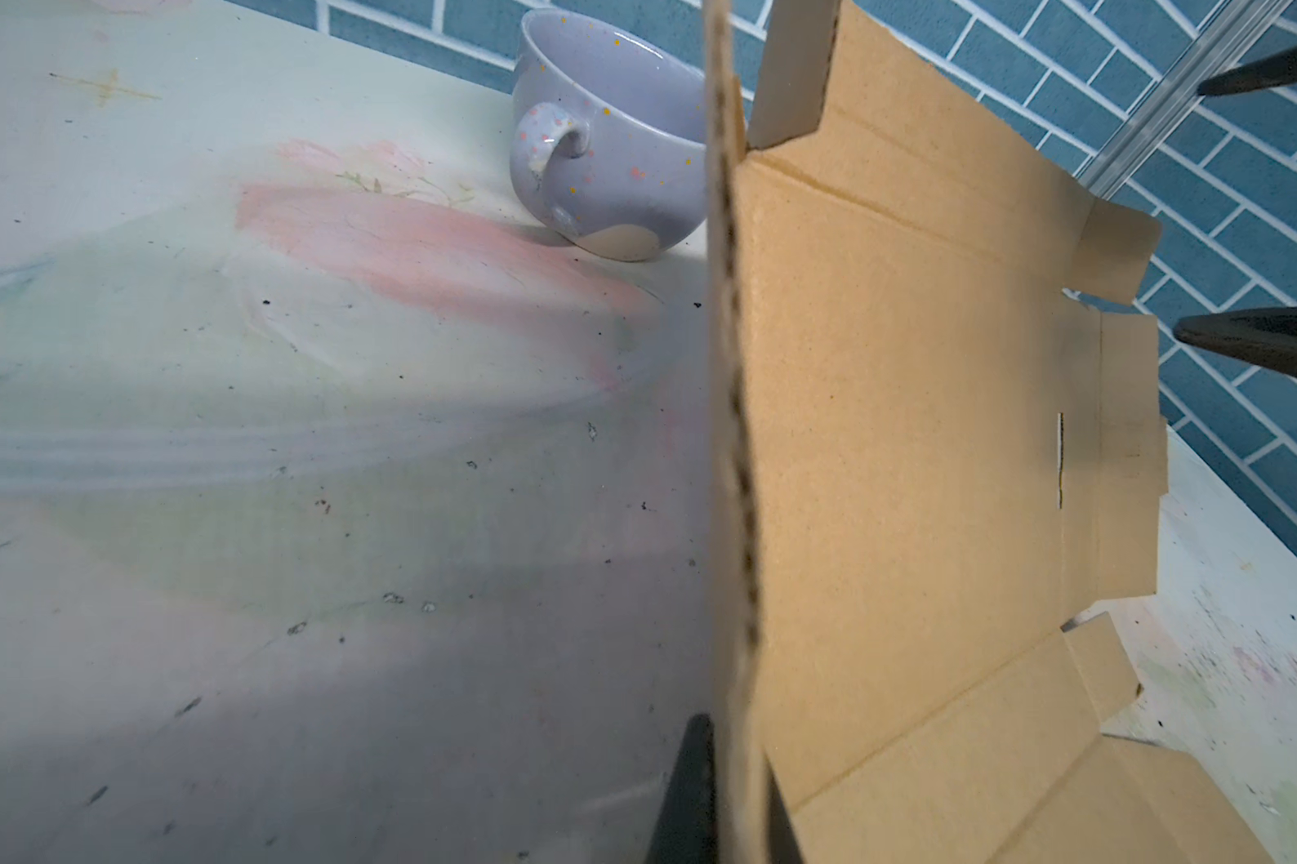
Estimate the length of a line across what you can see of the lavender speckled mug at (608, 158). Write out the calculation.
True span ≈ 12.4 cm
Edge pixels: (604, 257), (614, 26)
Apparent span = √((614 - 604)² + (257 - 26)²) = 231 px
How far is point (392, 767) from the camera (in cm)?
13.0
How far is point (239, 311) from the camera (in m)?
0.188
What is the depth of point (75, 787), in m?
0.107
